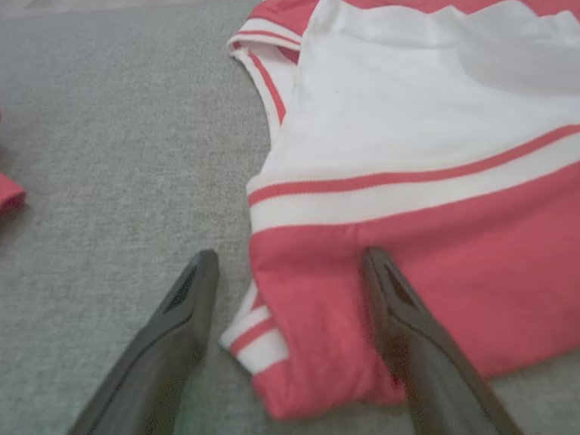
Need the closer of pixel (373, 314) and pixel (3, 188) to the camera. pixel (373, 314)
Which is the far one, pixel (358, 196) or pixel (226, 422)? pixel (358, 196)
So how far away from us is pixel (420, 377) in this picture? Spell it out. seven centimetres
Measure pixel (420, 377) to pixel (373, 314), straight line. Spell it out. two centimetres
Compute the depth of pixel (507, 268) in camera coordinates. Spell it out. nine centimetres
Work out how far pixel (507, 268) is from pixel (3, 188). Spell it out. fifteen centimetres
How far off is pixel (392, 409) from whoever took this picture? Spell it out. eight centimetres
